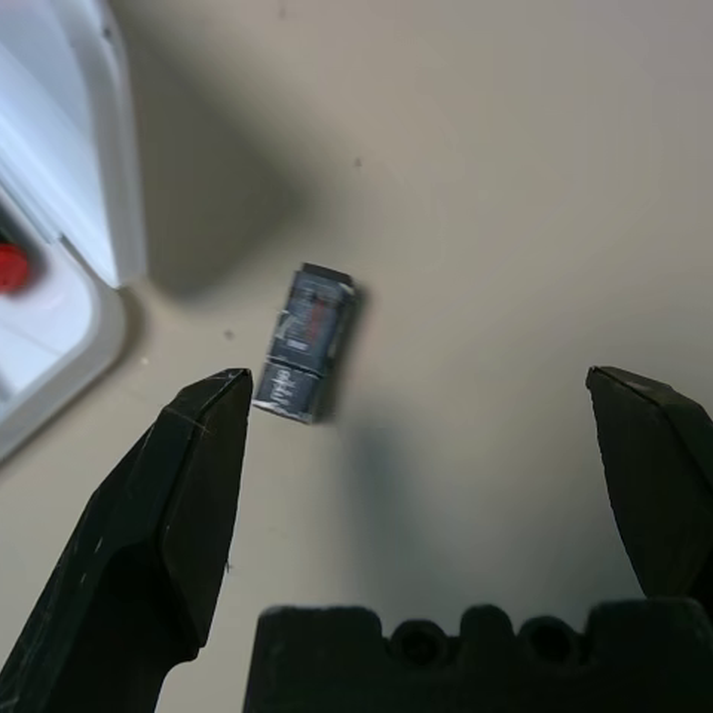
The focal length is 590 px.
What's your best estimate of how long the clip is? Report lengths in centimeters. Number only.
Answer: 4.3
How wide should I open the fingers to get around the clip? Report lengths in centimeters. Number only.
Answer: 2.2
In this picture, how far from the camera is the clip? Report lengths in centimeters. Number only.
Answer: 16.5
